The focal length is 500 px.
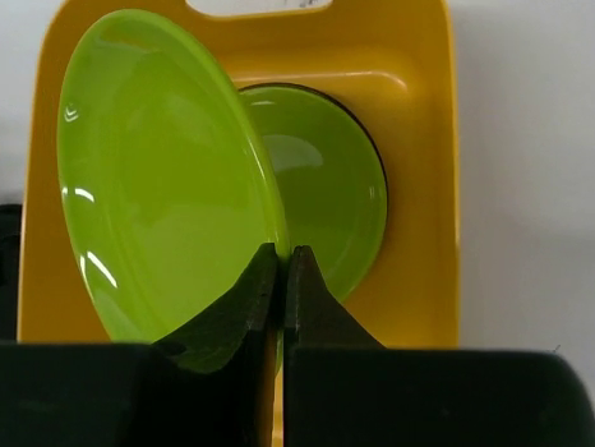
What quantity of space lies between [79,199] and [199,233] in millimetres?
69

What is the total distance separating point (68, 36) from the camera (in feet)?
0.843

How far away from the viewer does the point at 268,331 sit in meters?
0.085

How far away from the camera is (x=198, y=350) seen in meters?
0.075

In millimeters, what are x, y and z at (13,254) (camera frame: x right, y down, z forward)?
(-219, 24, 389)

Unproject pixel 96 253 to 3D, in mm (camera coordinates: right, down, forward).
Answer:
(-88, 13, 222)

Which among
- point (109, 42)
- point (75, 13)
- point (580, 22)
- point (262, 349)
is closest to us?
point (262, 349)

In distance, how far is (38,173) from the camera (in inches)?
10.05

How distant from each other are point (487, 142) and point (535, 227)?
0.058m

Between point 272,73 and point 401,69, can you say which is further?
point 272,73

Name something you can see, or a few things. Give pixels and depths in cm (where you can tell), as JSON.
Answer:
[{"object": "yellow-orange plastic bin", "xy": [429, 146]}, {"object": "lime green plate", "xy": [161, 173], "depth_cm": 19.6}]

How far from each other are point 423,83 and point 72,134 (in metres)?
0.195

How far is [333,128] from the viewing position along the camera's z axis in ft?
0.957

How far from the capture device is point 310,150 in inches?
11.65

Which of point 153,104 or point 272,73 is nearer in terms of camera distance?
point 153,104

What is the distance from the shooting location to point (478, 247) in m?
0.302

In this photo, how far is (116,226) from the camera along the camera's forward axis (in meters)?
0.215

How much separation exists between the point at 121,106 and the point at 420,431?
194 mm
